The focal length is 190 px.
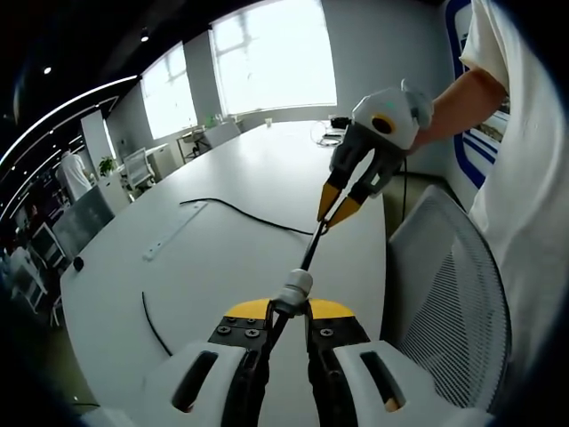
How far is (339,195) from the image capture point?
228mm

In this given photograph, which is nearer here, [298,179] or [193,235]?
[193,235]

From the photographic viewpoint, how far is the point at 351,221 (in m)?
0.46

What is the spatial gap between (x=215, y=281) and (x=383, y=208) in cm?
46.2

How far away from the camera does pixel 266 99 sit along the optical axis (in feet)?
7.49

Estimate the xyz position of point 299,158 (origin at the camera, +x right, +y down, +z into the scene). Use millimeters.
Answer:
(55, -274, 876)

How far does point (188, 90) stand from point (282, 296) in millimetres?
3771

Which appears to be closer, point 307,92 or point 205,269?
point 205,269

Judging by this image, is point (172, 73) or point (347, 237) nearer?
point (347, 237)

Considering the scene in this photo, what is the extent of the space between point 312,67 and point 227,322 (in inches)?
102.17

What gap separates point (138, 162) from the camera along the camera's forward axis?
2.30m

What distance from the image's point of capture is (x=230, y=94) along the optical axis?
2367 mm

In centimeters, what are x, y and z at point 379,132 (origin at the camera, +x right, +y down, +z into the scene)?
(10.3, -9.4, 17.9)

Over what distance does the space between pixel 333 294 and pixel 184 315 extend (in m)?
0.29

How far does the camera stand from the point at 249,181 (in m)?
0.74

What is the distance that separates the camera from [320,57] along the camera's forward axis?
1.68 m

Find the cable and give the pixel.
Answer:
(310,252)

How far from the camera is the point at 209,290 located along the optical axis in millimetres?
340
